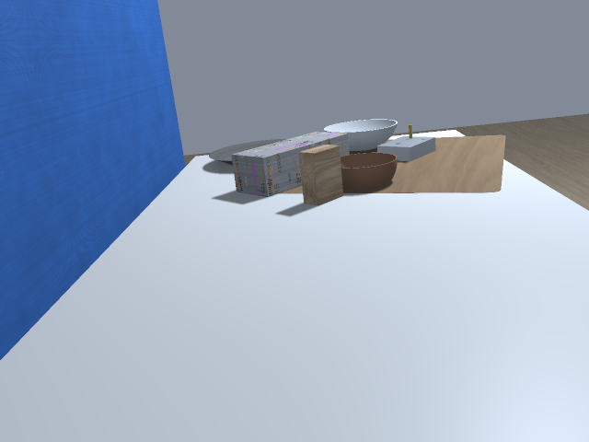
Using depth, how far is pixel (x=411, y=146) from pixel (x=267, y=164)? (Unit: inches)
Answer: 12.2 in
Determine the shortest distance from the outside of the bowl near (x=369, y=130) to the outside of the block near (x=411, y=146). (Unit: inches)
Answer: 1.2 in
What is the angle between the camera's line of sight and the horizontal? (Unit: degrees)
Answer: 18 degrees
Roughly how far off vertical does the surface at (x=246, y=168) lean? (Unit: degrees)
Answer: 0 degrees
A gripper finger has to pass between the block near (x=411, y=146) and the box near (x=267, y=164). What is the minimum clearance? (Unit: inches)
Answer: 3.1 in
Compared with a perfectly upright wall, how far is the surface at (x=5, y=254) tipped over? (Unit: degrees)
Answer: 0 degrees
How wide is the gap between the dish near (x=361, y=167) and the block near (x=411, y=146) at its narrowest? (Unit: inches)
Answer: 4.1 in
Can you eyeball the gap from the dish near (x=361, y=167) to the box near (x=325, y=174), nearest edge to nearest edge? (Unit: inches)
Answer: 0.8 in
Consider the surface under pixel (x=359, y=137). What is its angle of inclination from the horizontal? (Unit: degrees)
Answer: 61 degrees
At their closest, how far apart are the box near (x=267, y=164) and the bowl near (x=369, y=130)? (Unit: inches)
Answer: 3.5 in
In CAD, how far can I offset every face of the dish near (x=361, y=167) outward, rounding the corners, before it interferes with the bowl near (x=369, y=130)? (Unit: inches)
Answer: 7.0 in
